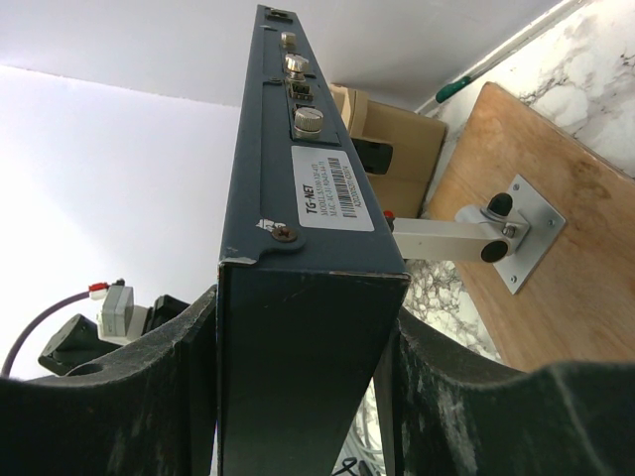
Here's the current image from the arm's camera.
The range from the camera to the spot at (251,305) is 0.086 meters.
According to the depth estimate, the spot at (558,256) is 0.374 meters from the camera.
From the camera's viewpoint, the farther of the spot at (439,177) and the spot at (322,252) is the spot at (439,177).
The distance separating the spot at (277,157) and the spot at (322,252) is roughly 0.047 meters.
